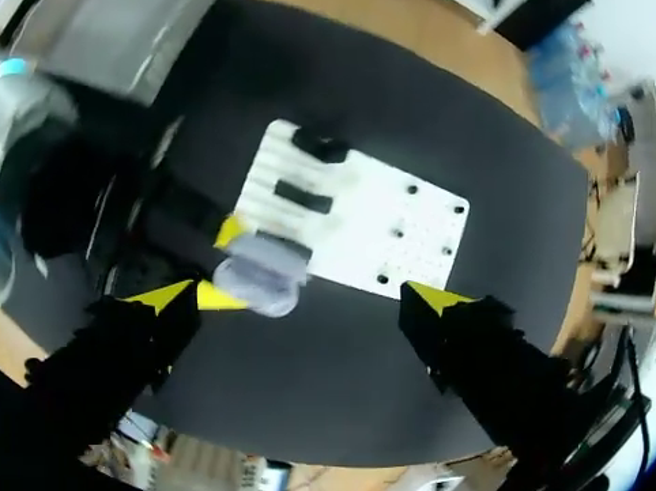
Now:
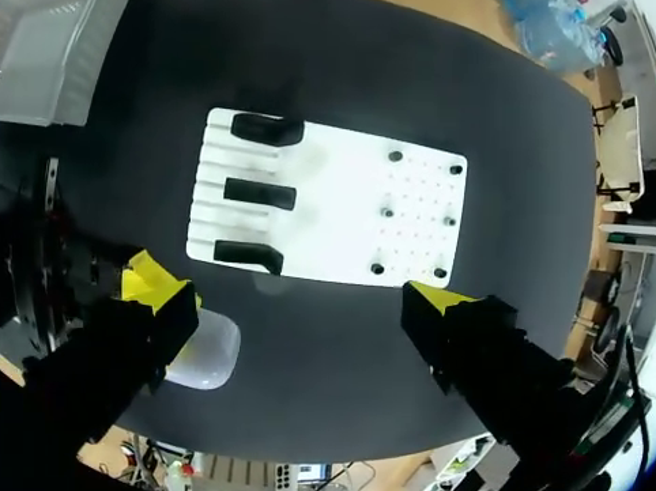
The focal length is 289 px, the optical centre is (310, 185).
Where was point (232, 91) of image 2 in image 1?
[289, 109]
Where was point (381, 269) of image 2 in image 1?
[385, 280]
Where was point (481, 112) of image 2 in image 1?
[488, 166]
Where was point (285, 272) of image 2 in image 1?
[308, 269]
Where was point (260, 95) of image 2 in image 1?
[314, 117]
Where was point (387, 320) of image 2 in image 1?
[386, 327]
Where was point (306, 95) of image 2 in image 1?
[351, 125]
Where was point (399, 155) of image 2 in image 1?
[415, 189]
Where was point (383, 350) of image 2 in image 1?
[374, 354]
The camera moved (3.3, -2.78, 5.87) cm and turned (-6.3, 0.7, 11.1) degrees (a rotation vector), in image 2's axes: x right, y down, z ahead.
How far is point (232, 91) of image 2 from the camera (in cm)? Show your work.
In image 1: (289, 109)
Lens distortion: too large to triangulate
Estimated depth ≈ 28.9 cm
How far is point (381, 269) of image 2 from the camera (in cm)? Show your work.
In image 1: (385, 280)
Lens distortion: too large to triangulate
Estimated depth ≈ 28.5 cm
